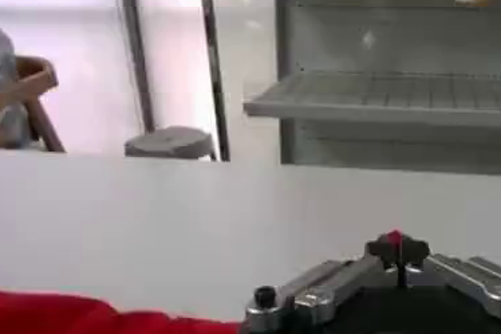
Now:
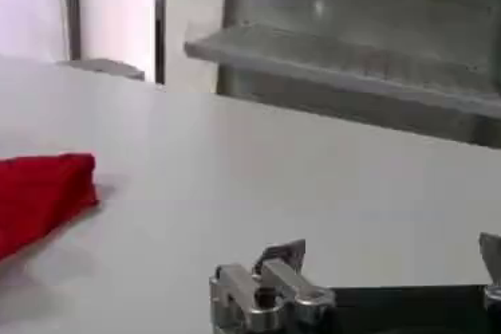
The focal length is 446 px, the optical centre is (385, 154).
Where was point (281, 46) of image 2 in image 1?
[340, 89]
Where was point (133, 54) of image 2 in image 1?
[198, 118]
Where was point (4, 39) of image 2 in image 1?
[88, 123]
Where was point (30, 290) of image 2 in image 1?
out of view
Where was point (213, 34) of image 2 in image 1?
[269, 89]
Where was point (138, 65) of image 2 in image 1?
[204, 127]
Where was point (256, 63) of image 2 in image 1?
[317, 112]
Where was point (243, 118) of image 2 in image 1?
[310, 189]
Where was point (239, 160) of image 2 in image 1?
[311, 249]
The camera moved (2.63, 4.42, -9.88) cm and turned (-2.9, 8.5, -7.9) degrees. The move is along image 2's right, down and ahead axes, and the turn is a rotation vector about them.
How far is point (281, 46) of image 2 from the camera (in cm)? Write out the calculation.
In image 1: (340, 89)
Lens distortion: small
Without the rotation = (340, 89) rotated by (2.9, -8.5, 7.9) degrees = (283, 53)
Disparity in y = 53 - 46 = 7 px, too small to triangulate
Depth by eye ≈ 130.7 cm
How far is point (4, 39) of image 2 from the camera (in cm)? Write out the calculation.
In image 1: (88, 123)
Lens distortion: too large to triangulate
Depth by eye ≈ 180.4 cm
